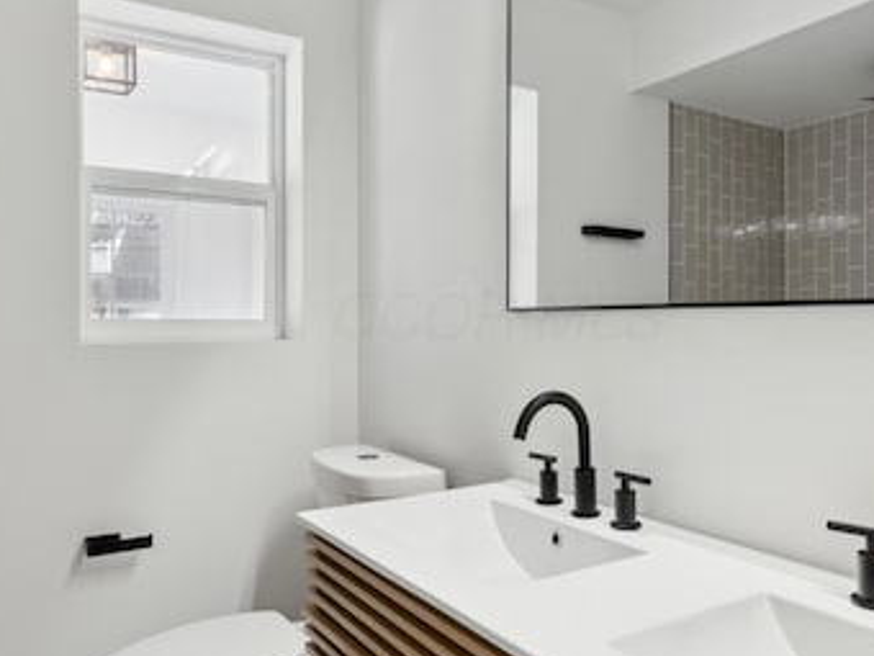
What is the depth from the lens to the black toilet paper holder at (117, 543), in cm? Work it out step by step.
Opposite edges: (80, 548), (154, 539)
Real size parallel to the image plane ~ 19.0 cm
Size in the image = sqrt((154 - 80)**2 + (548 - 539)**2) = 75 px
Focal length ~ 770 px
Distance = focal length * real size / size in the image = 770 * 19.0 / 75 = 195.1 cm
